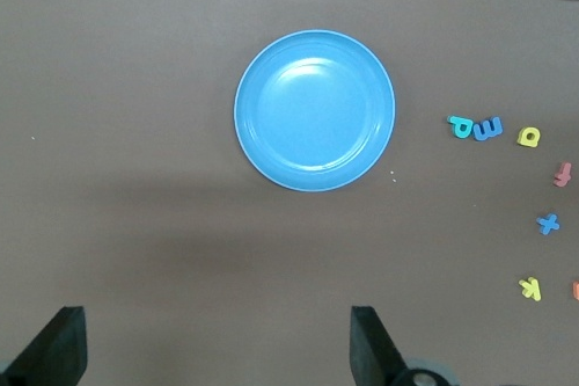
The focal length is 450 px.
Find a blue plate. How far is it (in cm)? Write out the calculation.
Pixel: (315, 107)
Endpoints: (234, 110), (394, 110)
Span in the image = 394 − 234 = 160 px
Actual span ≈ 19.7 cm
Distance = focal length × actual span / span in the image = 450 × 19.7 / 160 = 55.4 cm
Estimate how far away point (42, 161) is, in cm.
56.8
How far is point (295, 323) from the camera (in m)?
0.62
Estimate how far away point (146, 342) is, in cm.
61.2
